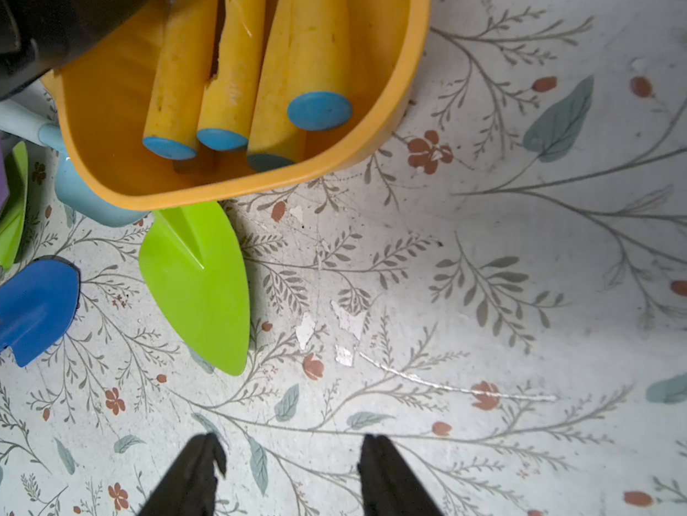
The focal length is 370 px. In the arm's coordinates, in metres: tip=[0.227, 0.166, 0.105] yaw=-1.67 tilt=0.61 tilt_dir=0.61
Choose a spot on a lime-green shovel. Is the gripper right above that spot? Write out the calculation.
Lime-green shovel: pixel (197, 286)
Going straight down, the gripper lands at: (375, 349)
Offset right in the picture: about -0.108 m
Offset up in the picture: about 0.023 m
Picture right, in the arm's axes = (cos(yaw), sin(yaw)) = (cos(-1.67), sin(-1.67)) = (-0.099, -0.995)
Picture up, in the arm's axes = (-sin(yaw), cos(yaw)) = (0.995, -0.099)
Move = offset right * picture right + offset up * picture up = -0.108 * (-0.099, -0.995) + 0.023 * (0.995, -0.099) = (0.034, 0.105) m
Target = tip + move = (0.227, 0.166) + (0.034, 0.105) = (0.261, 0.271) m
Distance to move = sqrt(0.034^2 + 0.105^2) = 0.110 m
Lined up (within 0.02 m)? 0.110 >= 0.02, so no
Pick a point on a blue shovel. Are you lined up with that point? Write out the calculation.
Blue shovel: pixel (32, 308)
Going straight down, the gripper lands at: (375, 349)
Offset right in the picture: about -0.261 m
Offset up in the picture: about -0.001 m
Picture right, in the arm's axes = (cos(yaw), sin(yaw)) = (cos(-1.67), sin(-1.67)) = (-0.099, -0.995)
Picture up, in the arm's axes = (-sin(yaw), cos(yaw)) = (0.995, -0.099)
Move = offset right * picture right + offset up * picture up = -0.261 * (-0.099, -0.995) + (-0.001) * (0.995, -0.099) = (0.025, 0.260) m
Target = tip + move = (0.227, 0.166) + (0.025, 0.260) = (0.252, 0.426) m
Distance to move = sqrt(0.025^2 + 0.260^2) = 0.261 m
Lined up (within 0.02 m)? 0.261 >= 0.02, so no
